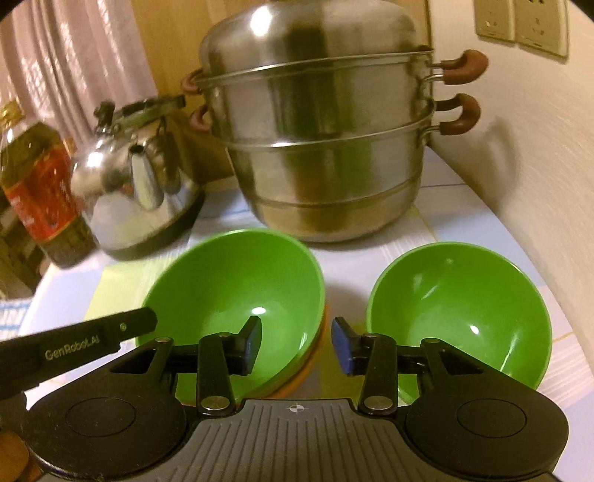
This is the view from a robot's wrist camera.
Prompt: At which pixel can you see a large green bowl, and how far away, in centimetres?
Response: [238, 289], 25.3 cm

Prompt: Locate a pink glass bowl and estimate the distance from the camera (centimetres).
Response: not in frame

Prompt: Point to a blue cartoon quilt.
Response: blue cartoon quilt not visible

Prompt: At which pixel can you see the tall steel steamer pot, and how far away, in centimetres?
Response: [319, 141], 23.3 cm

